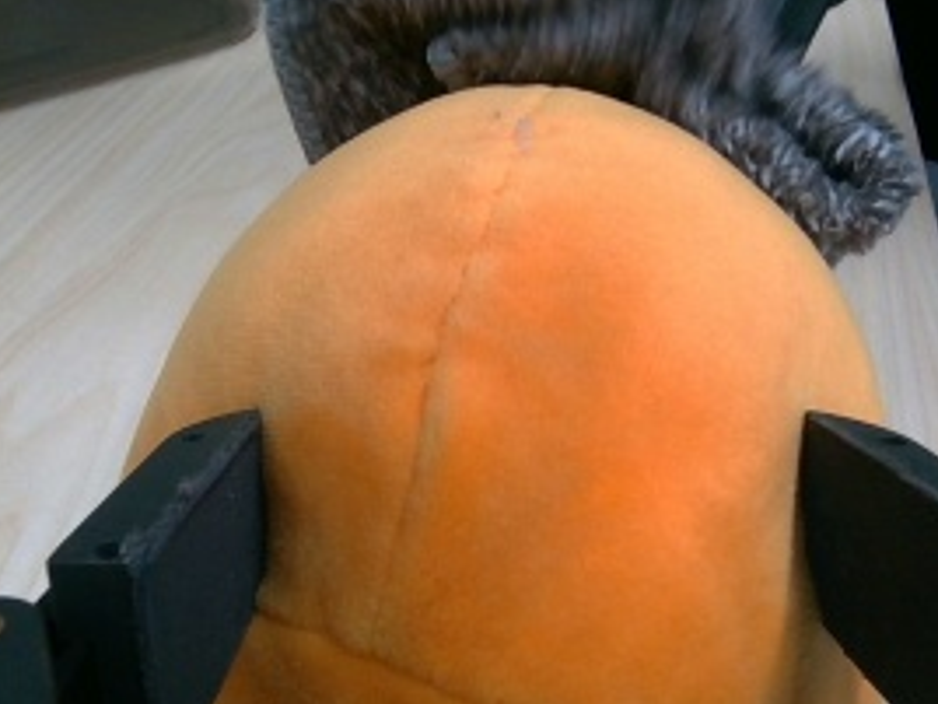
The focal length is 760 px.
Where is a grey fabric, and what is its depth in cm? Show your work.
Pixel: (698, 57)
Edges: (268, 23), (904, 147)
Apparent size = sqrt((904 - 268)^2 + (147 - 23)^2) = 648 px
Actual size: about 11.5 cm
Depth = focal length * actual size / apparent size = 760 * 11.5 / 648 = 13.5 cm
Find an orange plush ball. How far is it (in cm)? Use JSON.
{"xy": [526, 394], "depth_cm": 8.1}
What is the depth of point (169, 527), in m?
0.065
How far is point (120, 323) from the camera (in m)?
0.210
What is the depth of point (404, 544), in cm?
8.0
